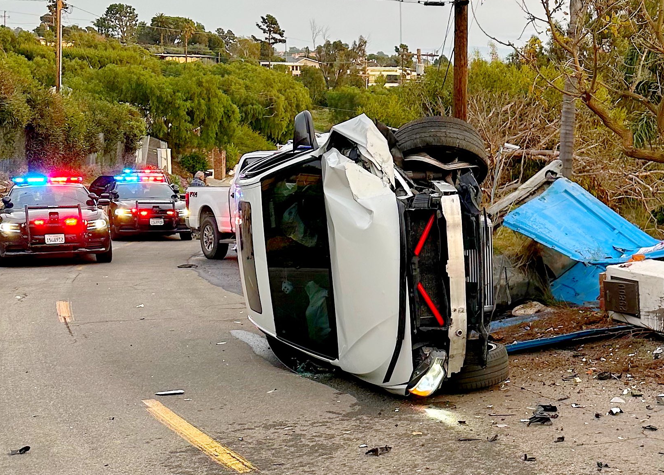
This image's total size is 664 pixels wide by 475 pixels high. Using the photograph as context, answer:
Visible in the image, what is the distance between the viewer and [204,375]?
25.9 feet

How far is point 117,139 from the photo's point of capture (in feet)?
177

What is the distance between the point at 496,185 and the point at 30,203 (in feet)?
31.2

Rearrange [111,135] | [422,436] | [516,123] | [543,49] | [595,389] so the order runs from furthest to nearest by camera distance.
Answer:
[111,135]
[516,123]
[543,49]
[595,389]
[422,436]

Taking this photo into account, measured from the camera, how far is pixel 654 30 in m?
8.64

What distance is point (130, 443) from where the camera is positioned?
19.1ft

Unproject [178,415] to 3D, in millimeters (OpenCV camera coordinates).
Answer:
(-1187, 1374, 6525)

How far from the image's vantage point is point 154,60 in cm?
7357

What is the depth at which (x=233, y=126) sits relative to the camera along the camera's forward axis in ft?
211

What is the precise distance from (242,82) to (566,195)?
63905 millimetres

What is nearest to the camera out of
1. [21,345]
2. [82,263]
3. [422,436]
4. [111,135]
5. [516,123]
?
[422,436]

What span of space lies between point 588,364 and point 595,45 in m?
3.31

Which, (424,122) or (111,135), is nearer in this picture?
(424,122)

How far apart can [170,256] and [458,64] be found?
7.86 m

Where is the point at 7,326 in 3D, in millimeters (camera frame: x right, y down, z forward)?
(-4031, 1107, 10492)

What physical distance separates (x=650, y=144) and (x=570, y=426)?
1450 centimetres

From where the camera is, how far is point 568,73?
382 inches

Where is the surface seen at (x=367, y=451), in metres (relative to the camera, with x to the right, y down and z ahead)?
(0.23, 1.41, 5.53)

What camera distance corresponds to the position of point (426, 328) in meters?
6.09

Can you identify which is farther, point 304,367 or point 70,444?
point 304,367

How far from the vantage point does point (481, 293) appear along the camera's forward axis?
614cm

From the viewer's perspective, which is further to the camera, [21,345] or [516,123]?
[516,123]

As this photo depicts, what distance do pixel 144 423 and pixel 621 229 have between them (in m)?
6.69
